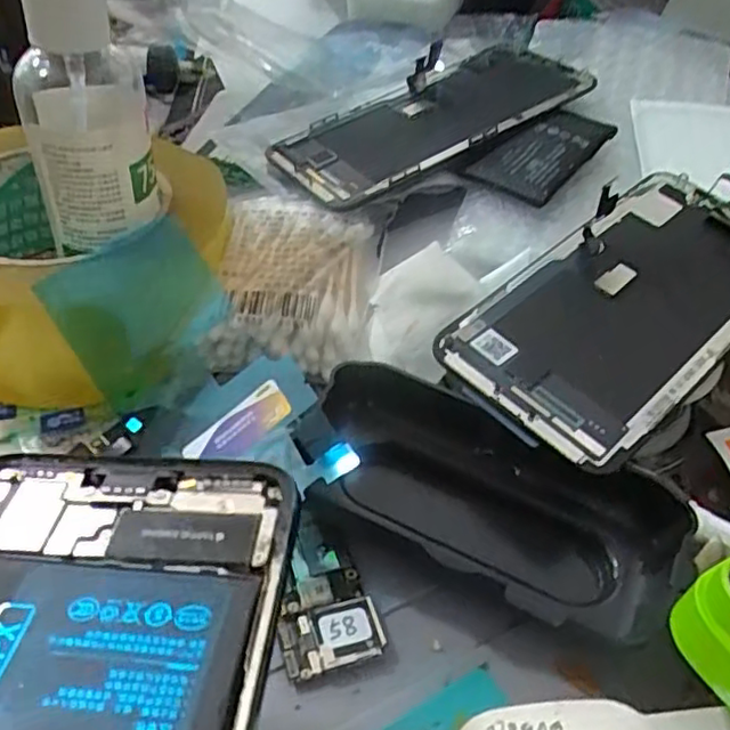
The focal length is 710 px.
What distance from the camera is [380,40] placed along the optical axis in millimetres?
402

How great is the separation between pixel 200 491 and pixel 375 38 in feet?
1.102

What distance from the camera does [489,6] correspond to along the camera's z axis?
42.6cm

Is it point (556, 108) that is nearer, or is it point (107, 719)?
point (107, 719)

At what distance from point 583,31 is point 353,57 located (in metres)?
0.121

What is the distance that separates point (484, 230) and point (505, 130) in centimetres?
5.5

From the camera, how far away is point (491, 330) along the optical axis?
230mm

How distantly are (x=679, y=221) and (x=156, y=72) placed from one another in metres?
0.288

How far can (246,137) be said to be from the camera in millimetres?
346

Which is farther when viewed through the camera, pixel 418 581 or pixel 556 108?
pixel 556 108

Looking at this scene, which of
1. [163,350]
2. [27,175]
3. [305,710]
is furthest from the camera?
[27,175]

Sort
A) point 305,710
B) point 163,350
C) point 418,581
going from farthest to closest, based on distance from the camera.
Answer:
point 163,350
point 418,581
point 305,710

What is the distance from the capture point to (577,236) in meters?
0.262

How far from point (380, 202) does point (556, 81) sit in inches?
4.30

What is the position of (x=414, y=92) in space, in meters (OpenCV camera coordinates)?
(0.024, -0.132, 0.346)

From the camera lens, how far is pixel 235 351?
0.251m

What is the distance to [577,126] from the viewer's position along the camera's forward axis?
30.8 cm

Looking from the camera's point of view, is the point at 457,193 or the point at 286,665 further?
the point at 457,193

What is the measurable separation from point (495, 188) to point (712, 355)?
0.362 feet

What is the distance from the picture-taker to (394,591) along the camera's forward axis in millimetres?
202

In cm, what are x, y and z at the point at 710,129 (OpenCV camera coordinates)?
(15.3, -10.4, 31.5)

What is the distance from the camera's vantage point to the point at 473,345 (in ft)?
0.744

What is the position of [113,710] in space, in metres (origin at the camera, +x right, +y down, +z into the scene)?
(-0.037, 0.051, 0.106)
